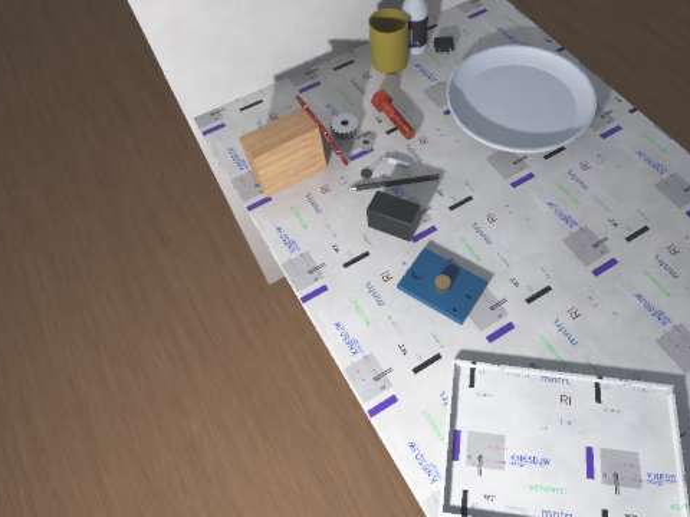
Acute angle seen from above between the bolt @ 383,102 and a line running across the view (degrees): 61
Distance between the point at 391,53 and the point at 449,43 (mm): 125
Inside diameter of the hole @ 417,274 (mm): 17
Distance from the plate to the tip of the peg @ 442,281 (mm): 15
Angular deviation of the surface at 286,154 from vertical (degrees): 0
